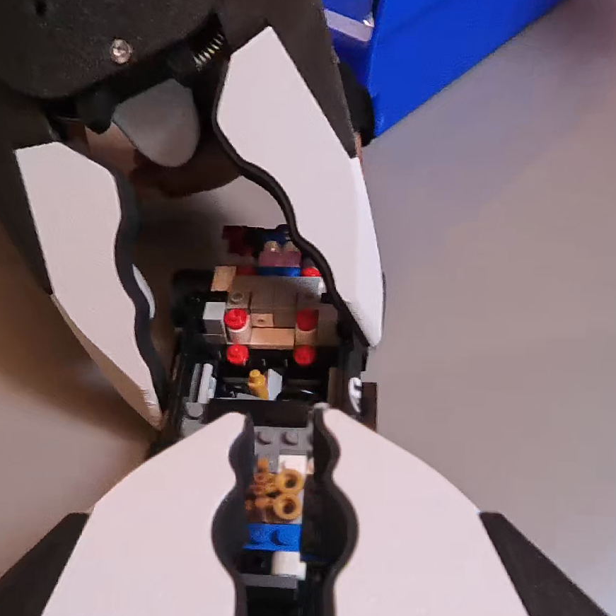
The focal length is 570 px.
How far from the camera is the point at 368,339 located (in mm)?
190

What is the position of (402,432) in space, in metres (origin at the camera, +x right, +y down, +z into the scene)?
(0.033, 0.046, 0.199)

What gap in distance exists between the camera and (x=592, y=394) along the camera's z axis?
0.682 ft

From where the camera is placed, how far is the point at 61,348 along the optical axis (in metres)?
0.230

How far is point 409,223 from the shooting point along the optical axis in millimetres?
274

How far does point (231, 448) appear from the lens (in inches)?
4.27

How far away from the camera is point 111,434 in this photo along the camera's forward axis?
0.202 meters

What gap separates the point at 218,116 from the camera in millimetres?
181

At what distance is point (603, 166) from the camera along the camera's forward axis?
29.5cm

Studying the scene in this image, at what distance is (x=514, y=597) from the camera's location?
0.072 m
